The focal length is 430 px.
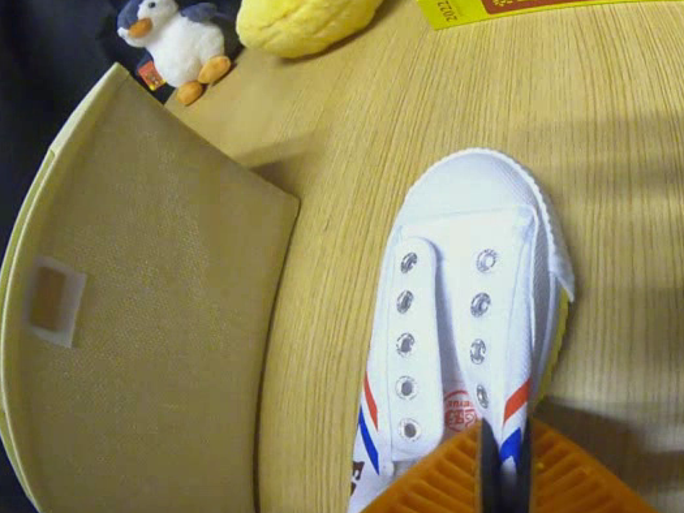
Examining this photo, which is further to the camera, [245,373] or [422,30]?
[422,30]

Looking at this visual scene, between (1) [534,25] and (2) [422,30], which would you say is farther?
(2) [422,30]

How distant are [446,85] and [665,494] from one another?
1.015 ft

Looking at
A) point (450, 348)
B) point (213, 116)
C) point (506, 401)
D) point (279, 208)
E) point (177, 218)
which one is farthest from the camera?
point (213, 116)

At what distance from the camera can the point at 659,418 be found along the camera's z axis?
0.122 metres

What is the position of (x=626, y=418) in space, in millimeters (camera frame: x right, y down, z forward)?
(106, 77, 131)

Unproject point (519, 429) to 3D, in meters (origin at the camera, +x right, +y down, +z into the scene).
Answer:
(0.052, 0.064, 0.118)

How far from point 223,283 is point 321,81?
248mm

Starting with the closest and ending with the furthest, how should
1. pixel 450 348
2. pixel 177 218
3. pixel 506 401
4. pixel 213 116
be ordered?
pixel 506 401, pixel 450 348, pixel 177 218, pixel 213 116

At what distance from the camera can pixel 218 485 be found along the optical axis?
22.1 centimetres

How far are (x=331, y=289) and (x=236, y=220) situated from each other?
0.254ft

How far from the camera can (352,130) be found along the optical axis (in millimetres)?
315

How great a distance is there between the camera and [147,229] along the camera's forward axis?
0.706 ft

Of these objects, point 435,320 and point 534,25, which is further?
point 534,25

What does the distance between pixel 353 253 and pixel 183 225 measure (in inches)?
4.10

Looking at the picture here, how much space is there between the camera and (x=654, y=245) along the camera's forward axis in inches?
5.89

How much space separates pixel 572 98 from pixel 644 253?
0.123 metres

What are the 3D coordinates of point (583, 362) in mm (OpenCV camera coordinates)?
(96, 52, 152)

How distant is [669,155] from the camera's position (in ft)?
0.522

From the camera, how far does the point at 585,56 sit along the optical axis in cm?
21.7

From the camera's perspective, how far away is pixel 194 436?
8.64 inches

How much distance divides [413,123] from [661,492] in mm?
283

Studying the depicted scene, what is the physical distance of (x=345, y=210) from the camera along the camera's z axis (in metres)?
0.279
